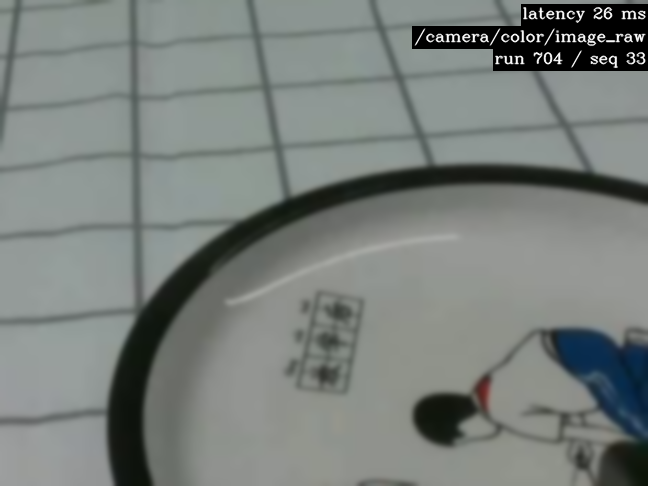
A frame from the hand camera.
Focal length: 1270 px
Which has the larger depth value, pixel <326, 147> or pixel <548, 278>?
Pixel <326, 147>
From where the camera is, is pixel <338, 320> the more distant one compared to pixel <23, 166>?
No
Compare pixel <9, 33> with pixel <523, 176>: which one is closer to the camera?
Pixel <523, 176>
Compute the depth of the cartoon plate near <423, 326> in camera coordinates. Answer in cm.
33.4 centimeters
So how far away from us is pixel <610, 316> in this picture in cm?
33.8 centimeters
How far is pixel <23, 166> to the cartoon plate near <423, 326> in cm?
15.4 centimeters
